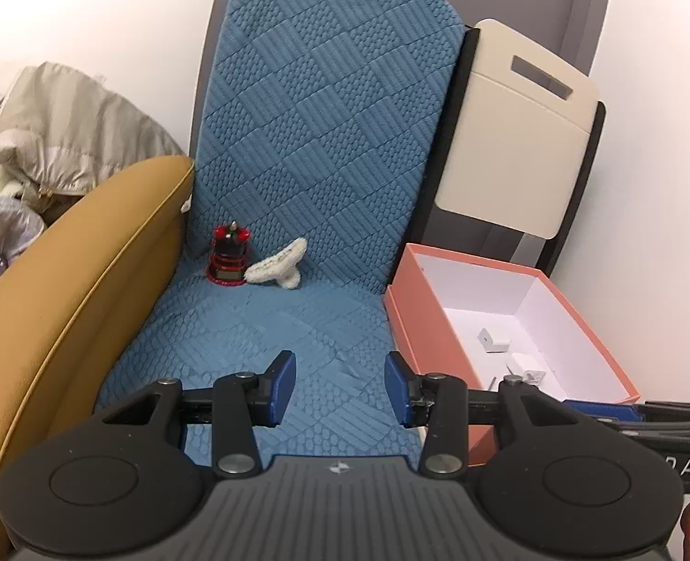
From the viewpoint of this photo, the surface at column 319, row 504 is 5cm away.
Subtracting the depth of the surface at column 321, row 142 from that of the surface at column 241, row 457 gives -42cm.
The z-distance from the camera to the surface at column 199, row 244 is 54cm.
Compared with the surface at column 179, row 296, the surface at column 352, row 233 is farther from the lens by 10cm.
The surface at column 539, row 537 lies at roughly 4cm from the camera.
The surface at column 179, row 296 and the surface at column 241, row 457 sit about 46cm from each other.
